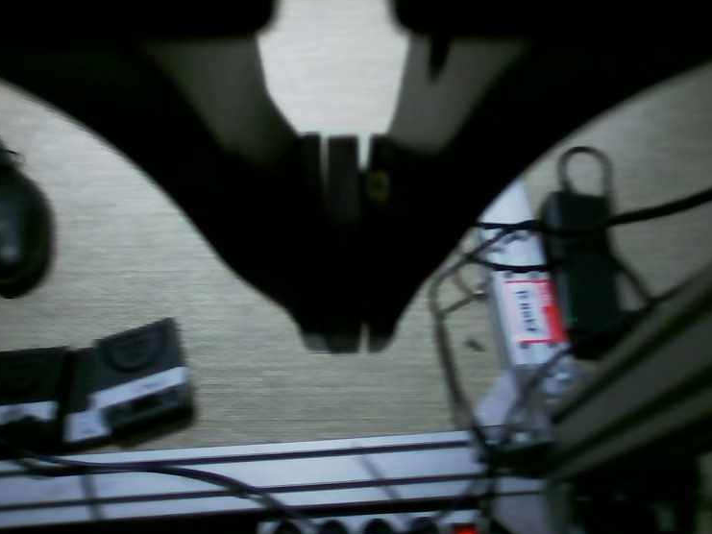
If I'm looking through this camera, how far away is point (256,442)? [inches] 21.0 in.
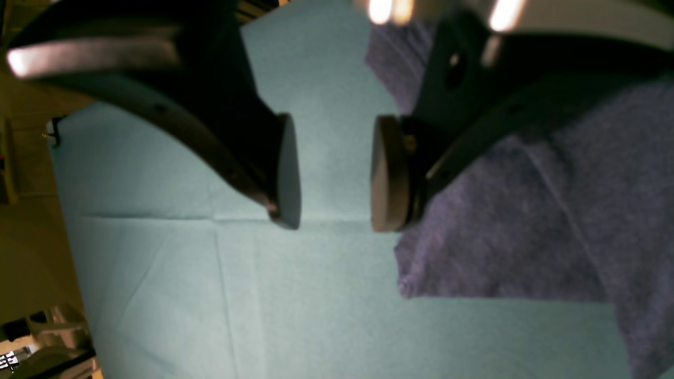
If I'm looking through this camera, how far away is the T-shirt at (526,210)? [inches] 5.8 in.
